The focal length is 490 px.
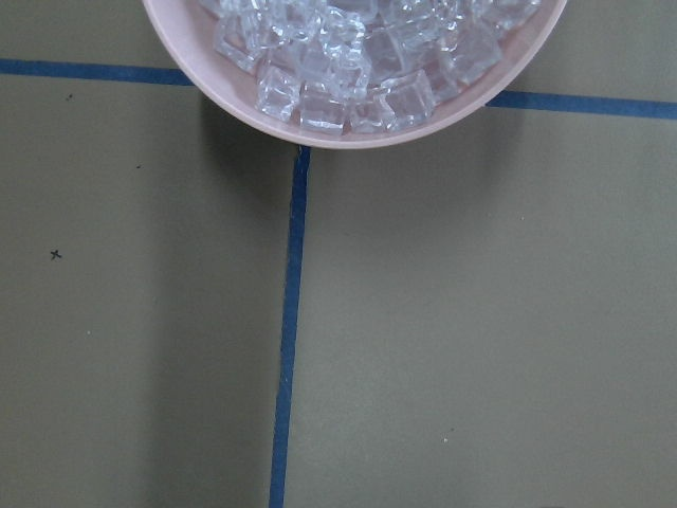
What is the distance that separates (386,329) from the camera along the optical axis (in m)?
0.337

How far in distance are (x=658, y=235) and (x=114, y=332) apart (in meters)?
0.377

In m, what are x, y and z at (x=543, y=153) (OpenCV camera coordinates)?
(0.133, -0.064, 0.319)

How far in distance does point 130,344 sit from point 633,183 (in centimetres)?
35.9

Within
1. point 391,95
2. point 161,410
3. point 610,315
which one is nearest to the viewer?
point 391,95

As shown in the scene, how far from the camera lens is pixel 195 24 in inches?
10.32

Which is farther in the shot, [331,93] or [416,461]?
[416,461]

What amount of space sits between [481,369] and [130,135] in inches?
11.37

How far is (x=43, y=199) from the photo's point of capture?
342 millimetres

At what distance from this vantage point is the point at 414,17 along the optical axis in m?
0.258

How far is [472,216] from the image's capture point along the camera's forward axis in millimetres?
326

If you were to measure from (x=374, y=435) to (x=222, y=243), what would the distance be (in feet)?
0.563

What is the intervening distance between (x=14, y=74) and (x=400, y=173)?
27.3cm

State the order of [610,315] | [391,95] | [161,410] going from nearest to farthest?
[391,95] → [610,315] → [161,410]

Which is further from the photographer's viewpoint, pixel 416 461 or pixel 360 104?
pixel 416 461

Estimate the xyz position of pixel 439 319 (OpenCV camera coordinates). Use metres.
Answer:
(0.068, 0.046, 0.334)

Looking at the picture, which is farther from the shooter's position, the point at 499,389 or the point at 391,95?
the point at 499,389

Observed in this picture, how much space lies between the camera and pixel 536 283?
328 millimetres

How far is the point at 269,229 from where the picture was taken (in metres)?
0.335

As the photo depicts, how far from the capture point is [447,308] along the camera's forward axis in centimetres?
33.3

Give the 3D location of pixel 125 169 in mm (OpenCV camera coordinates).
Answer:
(-148, -57, 337)

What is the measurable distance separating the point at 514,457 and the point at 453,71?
26.0cm

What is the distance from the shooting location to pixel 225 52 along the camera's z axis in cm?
27.1
